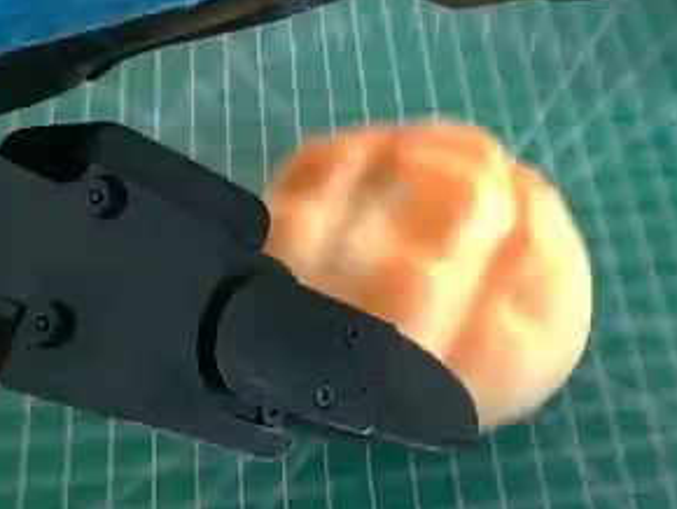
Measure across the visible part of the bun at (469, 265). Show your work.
True size ≈ 7.5 cm
Endpoints: (310, 137), (581, 356)
Size in the image = √((581 - 310)² + (356 - 137)²) = 348 px
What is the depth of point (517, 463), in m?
0.210
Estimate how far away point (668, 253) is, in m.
0.241
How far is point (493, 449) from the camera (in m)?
0.211
